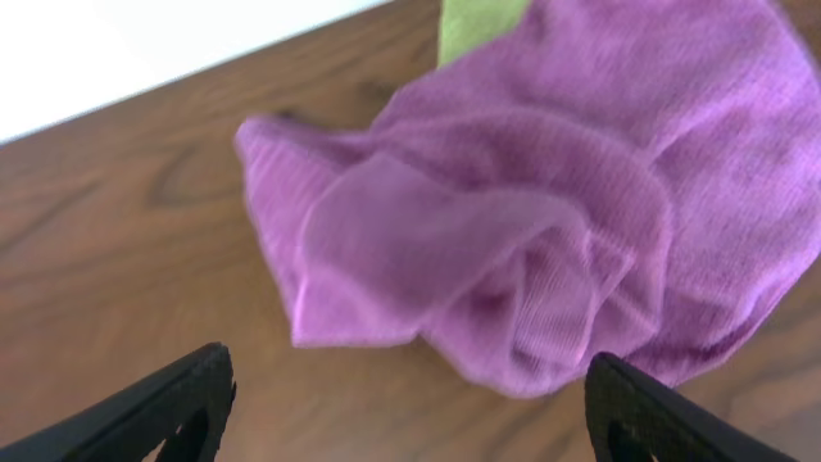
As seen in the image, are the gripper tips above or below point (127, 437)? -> Above
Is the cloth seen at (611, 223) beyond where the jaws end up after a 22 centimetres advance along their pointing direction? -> No
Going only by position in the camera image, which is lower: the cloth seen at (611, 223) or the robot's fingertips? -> The robot's fingertips
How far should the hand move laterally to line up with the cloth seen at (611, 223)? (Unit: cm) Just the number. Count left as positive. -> -10.4
